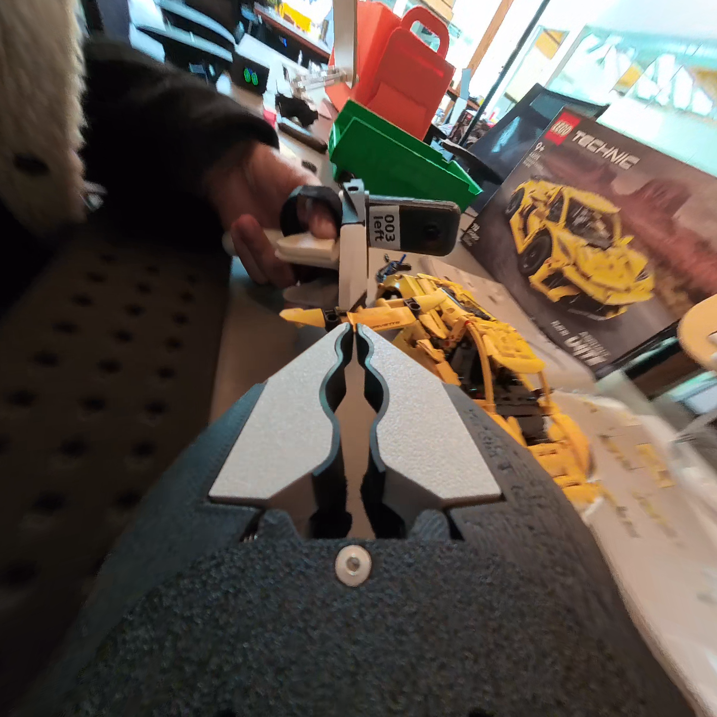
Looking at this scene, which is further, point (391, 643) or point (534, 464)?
point (534, 464)

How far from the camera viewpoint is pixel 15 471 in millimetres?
112

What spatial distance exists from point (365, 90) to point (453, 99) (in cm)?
339.7

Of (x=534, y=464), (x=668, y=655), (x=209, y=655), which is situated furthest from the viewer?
(x=668, y=655)

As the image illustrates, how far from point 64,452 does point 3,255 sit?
0.15 metres

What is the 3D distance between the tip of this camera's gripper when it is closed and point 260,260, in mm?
127

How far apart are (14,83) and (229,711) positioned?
9.74 inches

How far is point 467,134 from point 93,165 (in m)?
3.13

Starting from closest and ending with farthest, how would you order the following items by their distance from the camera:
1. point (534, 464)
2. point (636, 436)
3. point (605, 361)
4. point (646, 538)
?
point (534, 464)
point (646, 538)
point (636, 436)
point (605, 361)

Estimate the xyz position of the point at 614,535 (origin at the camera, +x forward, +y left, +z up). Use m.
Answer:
(0.256, -0.218, -0.151)

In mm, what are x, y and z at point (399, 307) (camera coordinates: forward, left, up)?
(177, -24, 30)

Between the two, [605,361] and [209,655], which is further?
[605,361]

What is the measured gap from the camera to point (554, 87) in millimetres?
4590

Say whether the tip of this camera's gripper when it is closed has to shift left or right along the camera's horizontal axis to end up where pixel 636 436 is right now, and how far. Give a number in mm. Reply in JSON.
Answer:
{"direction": "right", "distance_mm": 327}

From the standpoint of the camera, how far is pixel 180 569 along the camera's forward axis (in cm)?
5.3

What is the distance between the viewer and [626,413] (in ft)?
1.21

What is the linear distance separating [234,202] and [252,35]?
3315 millimetres

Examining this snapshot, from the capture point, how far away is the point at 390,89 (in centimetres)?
91.3

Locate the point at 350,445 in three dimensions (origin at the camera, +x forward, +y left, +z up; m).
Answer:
(0.207, 0.006, -0.060)

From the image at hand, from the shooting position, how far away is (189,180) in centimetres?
24.4

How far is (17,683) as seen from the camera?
0.08 metres

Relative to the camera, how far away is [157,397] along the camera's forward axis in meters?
0.15

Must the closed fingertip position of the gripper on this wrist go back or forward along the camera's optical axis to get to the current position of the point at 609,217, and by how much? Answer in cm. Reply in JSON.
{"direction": "forward", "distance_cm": 29.9}

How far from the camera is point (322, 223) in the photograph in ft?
0.63

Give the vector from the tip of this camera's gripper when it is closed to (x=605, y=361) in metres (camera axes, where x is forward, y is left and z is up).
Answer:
(0.296, -0.369, -0.019)

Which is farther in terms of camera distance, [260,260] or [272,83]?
[272,83]

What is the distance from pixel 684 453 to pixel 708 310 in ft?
0.67
